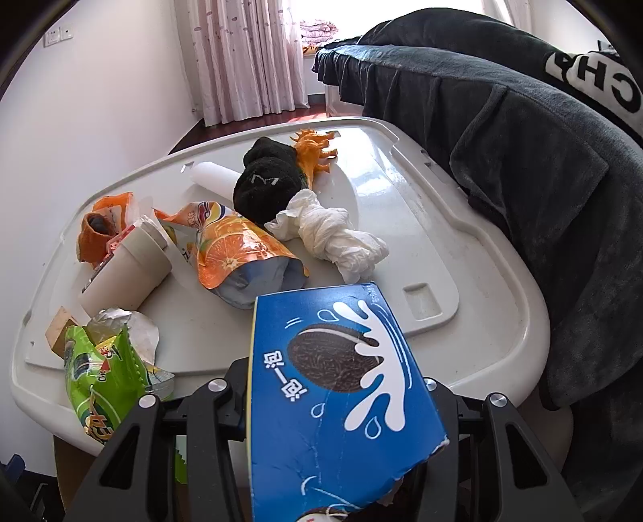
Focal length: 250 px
the orange toy dinosaur @ (314, 148) range from camera: 223 millimeters
distance camera to pixel (397, 435): 53 millimeters
the paper cup @ (128, 269) depth estimate: 134 millimeters
